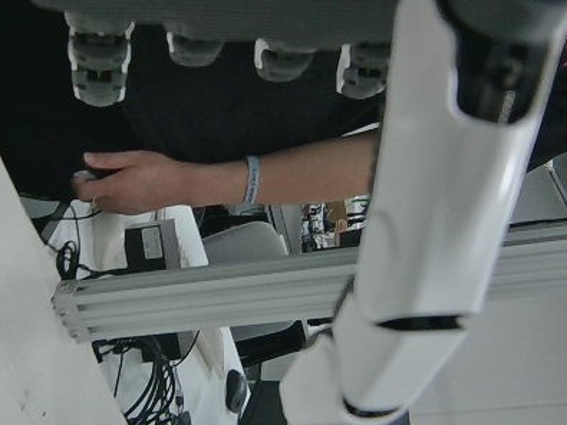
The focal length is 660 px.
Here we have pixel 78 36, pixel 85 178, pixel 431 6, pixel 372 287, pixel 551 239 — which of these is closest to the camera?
pixel 431 6

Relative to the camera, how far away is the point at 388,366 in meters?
0.105

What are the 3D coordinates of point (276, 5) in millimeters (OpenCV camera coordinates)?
(-1, -29, 92)

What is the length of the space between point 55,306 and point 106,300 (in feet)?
0.217

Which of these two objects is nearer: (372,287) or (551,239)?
(372,287)

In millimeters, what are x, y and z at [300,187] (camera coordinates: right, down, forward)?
(22, -34, 891)

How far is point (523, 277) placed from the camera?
2.081 feet

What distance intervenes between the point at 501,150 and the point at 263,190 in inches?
31.45

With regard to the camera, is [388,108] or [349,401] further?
[349,401]

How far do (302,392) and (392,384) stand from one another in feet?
0.085

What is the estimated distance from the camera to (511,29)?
2.92 inches

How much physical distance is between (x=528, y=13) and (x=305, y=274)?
1.912 feet

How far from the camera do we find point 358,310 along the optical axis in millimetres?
104

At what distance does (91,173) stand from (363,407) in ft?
2.440

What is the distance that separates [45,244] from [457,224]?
70.6 cm

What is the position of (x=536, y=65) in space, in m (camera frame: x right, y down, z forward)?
(0.028, -0.017, 0.078)

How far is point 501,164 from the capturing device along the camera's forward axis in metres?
0.084

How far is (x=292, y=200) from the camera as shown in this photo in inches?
35.50

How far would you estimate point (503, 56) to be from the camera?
0.252 feet

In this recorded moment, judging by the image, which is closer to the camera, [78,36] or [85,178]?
[78,36]

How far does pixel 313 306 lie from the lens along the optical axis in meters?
0.663

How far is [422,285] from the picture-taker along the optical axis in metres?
0.095

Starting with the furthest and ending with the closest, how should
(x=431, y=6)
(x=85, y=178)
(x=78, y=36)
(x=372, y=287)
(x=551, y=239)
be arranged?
(x=85, y=178), (x=551, y=239), (x=78, y=36), (x=372, y=287), (x=431, y=6)
